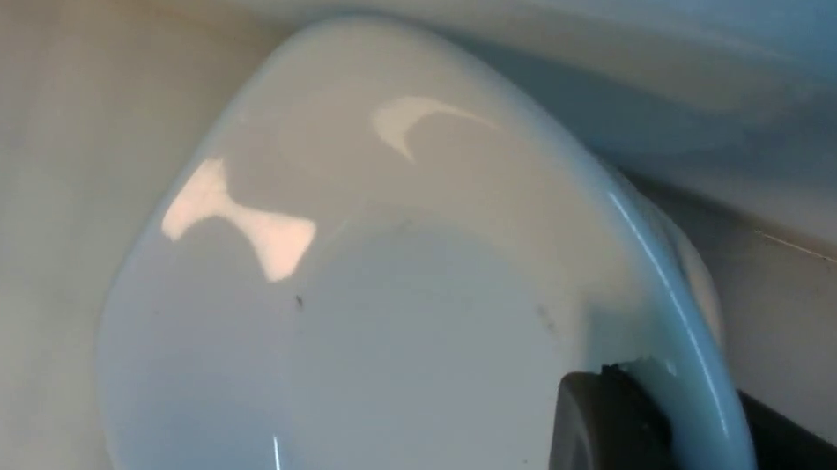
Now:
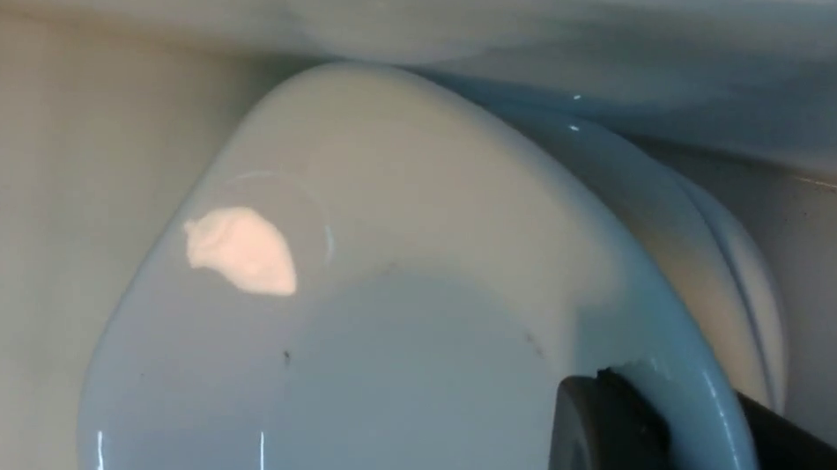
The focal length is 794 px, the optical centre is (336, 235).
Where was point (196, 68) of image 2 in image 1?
[251, 61]
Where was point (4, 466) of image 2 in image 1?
[10, 393]
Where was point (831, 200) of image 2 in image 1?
[776, 252]
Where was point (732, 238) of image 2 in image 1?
[691, 272]
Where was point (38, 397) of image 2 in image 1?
[53, 334]
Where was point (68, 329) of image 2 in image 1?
[92, 276]
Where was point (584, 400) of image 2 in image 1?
on the gripper
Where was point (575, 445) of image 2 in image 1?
on the gripper
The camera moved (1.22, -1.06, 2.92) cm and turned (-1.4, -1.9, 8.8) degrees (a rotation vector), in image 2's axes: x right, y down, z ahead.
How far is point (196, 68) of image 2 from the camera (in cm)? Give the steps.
In image 1: (251, 61)
Lens distortion: small
Corrected for the turn = (251, 61) rotated by (1.4, 1.9, -8.8) degrees = (250, 54)
Parallax in x = 250 − 196 = 54 px
Pixels from centre = 250 − 336 = -86 px
Depth = (focal length × move right − pixels from centre × move ahead) ÷ parallax = (794 × 1.22 − (-86) × 2.92) ÷ 54 = (968.68 − (-251.12)) ÷ 54 = 1219.8 ÷ 54 = 22.6 cm
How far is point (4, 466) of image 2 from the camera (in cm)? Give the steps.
In image 1: (10, 393)
Lens distortion: small
Corrected for the turn = (10, 393) rotated by (1.4, 1.9, -8.8) degrees = (68, 416)
Parallax in x = 68 − 4 = 64 px
Pixels from centre = 68 − 336 = -268 px
Depth = (focal length × move right − pixels from centre × move ahead) ÷ parallax = (794 × 1.22 − (-268) × 2.92) ÷ 64 = (968.68 − (-782.56)) ÷ 64 = 1751.24 ÷ 64 = 27.4 cm
